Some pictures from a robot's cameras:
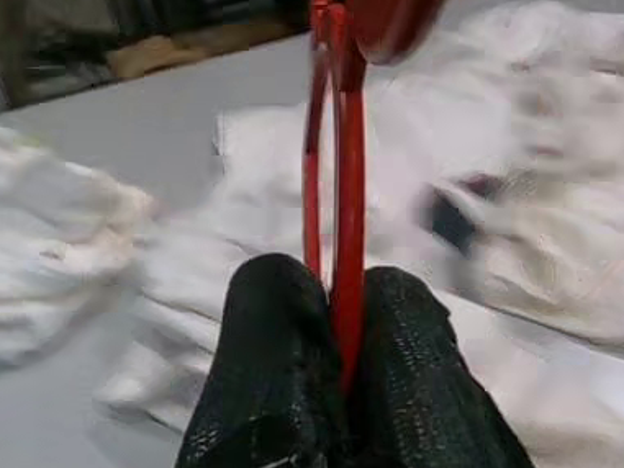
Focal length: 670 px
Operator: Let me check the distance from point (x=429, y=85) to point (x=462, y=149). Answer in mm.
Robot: 102 millimetres.
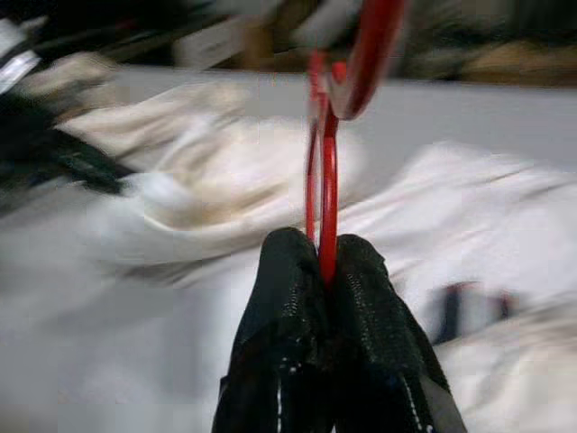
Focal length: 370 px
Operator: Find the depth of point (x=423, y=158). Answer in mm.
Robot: 434 millimetres.
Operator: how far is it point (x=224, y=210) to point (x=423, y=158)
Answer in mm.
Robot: 253 millimetres.
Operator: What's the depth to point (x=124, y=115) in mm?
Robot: 580 millimetres.
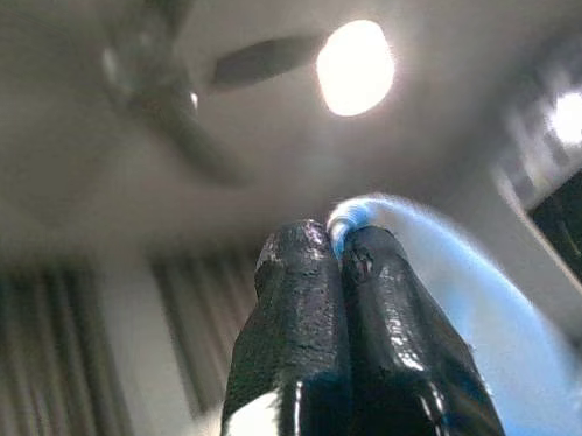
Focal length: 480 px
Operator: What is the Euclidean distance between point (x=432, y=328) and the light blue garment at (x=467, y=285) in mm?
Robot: 56 millimetres.
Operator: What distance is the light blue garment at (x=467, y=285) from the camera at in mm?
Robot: 114 millimetres.
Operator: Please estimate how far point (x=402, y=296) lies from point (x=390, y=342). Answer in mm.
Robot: 8 millimetres.
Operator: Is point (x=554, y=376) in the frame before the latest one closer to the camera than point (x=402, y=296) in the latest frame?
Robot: No.
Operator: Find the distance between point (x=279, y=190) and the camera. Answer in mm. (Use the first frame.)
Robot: 347 millimetres.
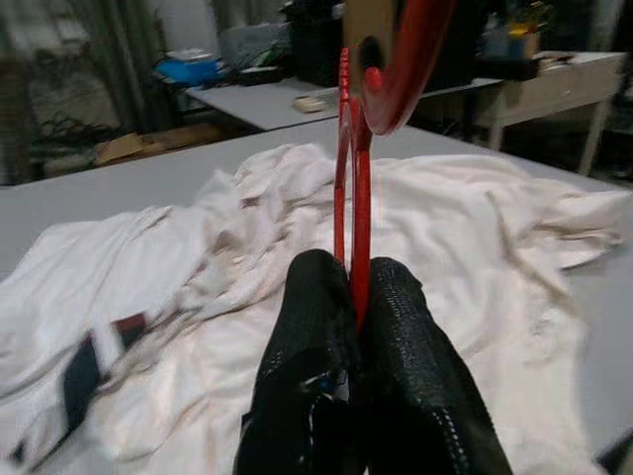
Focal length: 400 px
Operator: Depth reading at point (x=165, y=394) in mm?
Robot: 236 millimetres.
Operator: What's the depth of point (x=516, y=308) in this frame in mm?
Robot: 287 millimetres.
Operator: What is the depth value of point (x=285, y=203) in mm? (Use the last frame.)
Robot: 413 millimetres.
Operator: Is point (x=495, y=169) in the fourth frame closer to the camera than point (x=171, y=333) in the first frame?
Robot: No.
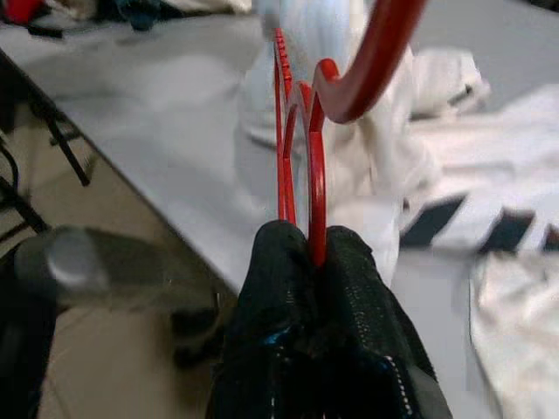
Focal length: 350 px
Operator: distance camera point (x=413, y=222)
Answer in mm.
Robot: 274 millimetres.
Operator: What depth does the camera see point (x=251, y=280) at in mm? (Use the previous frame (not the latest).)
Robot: 308 millimetres.
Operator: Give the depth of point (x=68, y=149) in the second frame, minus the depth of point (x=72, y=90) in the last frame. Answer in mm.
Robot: -160 millimetres.
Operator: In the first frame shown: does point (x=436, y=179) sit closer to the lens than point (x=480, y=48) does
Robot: Yes.
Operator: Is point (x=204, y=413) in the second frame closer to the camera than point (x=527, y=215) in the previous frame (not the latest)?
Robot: Yes.
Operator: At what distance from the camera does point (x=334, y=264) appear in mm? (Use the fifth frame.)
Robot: 73 millimetres.
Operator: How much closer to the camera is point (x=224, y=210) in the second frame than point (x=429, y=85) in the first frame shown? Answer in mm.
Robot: 151 millimetres.
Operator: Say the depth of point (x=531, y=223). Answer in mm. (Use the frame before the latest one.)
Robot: 343 millimetres.
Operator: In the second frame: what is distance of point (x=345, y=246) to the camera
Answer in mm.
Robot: 85 millimetres.
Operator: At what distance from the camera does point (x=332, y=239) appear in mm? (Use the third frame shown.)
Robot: 86 millimetres.
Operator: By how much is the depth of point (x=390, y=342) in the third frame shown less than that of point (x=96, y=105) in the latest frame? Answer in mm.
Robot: 341 millimetres.
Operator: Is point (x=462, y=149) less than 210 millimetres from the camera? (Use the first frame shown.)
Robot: No.
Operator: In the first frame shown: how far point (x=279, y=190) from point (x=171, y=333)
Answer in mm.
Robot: 108 millimetres.
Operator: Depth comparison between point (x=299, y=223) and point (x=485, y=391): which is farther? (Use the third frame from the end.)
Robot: Point (x=299, y=223).
